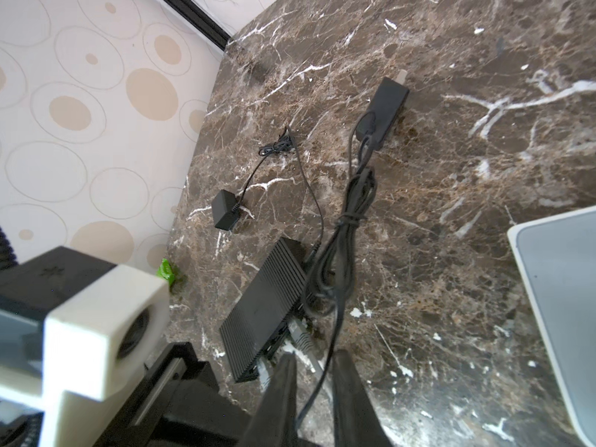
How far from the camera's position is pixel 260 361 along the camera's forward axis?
26.5cm

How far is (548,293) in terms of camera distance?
0.122m

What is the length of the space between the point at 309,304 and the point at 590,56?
0.893ft

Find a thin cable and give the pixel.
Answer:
[335, 328]

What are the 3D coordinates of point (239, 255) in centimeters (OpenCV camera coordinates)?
(-8.2, 4.3, 37.2)

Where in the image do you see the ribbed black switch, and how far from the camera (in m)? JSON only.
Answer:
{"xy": [264, 310], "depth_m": 0.267}

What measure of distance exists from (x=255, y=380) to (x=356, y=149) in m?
0.265

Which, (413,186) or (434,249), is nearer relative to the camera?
(434,249)

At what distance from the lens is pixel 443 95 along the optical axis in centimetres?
21.1

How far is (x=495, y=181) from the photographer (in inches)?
6.65

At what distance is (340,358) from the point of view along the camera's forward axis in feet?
0.287

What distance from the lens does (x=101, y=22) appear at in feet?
1.759

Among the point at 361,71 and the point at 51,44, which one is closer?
the point at 361,71

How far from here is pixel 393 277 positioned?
20.5 cm

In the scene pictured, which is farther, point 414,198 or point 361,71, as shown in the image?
point 361,71

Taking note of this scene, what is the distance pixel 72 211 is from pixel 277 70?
47.3cm

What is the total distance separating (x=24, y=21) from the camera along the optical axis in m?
0.464

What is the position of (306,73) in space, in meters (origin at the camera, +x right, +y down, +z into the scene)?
(0.015, -0.207, 0.365)

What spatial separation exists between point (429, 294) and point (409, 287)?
0.050 ft
